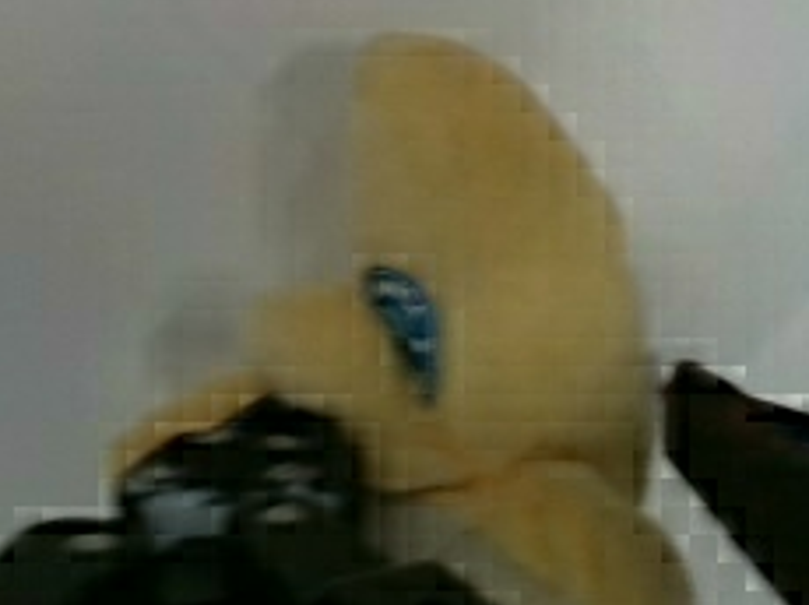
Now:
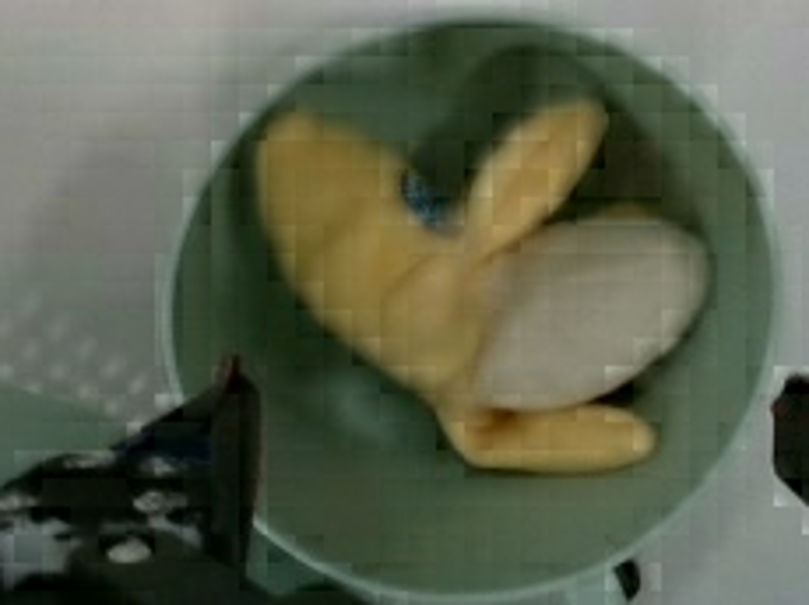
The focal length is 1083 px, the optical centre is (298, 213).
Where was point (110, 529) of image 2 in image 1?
on the gripper
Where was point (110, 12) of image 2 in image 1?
out of view
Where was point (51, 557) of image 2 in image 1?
on the gripper
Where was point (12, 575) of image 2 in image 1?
on the gripper
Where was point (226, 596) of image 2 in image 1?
on the gripper
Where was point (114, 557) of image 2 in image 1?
on the gripper
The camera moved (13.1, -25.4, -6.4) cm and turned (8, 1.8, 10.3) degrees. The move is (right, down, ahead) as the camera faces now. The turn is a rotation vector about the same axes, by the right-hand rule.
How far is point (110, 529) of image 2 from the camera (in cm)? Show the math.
Match in image 1: it moves with the camera, so can't triangulate
Estimated depth ≈ 10.8 cm
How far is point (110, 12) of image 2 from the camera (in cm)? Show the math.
Match in image 1: out of view, so can't triangulate
Estimated depth ≈ 29.5 cm
